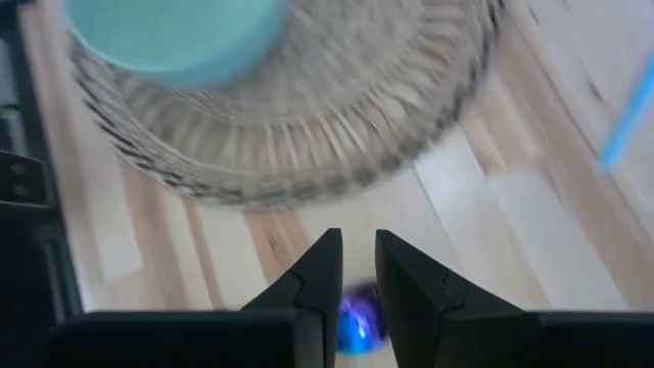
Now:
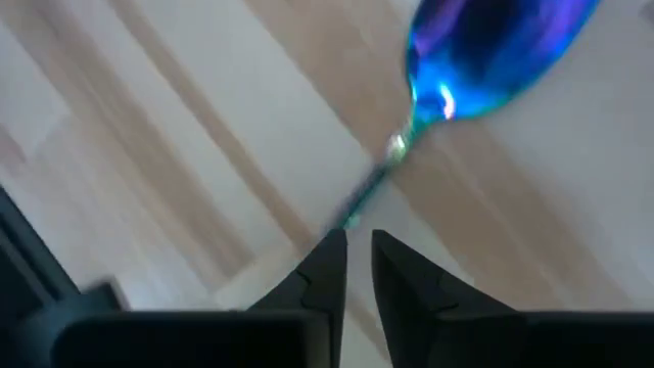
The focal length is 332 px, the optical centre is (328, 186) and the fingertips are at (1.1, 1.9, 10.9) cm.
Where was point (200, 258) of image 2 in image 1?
out of view
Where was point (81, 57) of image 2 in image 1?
[161, 240]
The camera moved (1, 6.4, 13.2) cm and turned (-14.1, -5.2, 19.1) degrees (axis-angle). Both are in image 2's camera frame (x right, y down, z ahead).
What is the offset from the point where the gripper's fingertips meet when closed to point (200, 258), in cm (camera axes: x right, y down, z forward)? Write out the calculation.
Same point in image 1: out of view, so can't triangulate
Estimated depth ≈ 12.9 cm
Right of the camera = (x - centre x) * depth / focal length = (200 - 328) * 12.9 / 332 = -5.0 cm
Down from the camera = (y - centre y) * depth / focal length = (258 - 186) * 12.9 / 332 = 2.8 cm
Offset = (right, down, depth) - fingertips = (-5.0, 2.8, 12.9) - (1.1, 1.9, 10.9) = (-6.1, 0.9, 2.0) cm
If I closed now, would that point be between the fingertips? no
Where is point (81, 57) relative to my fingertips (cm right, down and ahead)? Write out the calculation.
Same point in image 1: (161, 240)
Lens distortion: small
Without the rotation = (161, 240) rotated by (14.1, 5.2, -19.1) degrees = (212, 202)
Shift in y = 202 - 57 = 145 px
Pixels from centre = 202 - 186 = 16 px
Depth = (focal length * move down - pixels from centre * move ahead) / shift = (332 * 6.4 - 16 * 13.2) / 145 = (2124.8 - 211.2) / 145 = 1913.6 / 145 = 13.2 cm
Right of the camera ≈ -10.0 cm
Down from the camera ≈ -5.2 cm
Offset = (right, down, depth) - fingertips = (-10.0, -5.2, 13.2) - (1.1, 1.9, 10.9) = (-11.1, -7.1, 2.3) cm
If I closed now, would that point be between the fingertips? no
